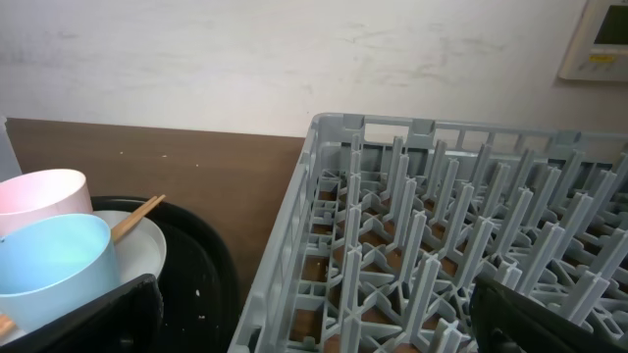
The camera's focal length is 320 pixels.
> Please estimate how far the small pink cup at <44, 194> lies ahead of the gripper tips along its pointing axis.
Approximately 191 millimetres.
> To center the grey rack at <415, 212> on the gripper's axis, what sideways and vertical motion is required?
The in-plane displacement from the gripper axis to the grey rack at <415, 212> amounts to 85 millimetres to the right and 65 millimetres down.
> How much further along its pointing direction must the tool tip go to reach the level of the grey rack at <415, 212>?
About 155 millimetres, forward only.
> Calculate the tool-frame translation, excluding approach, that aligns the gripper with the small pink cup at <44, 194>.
Move 254 millimetres to the left and 69 millimetres down.
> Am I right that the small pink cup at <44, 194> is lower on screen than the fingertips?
No.
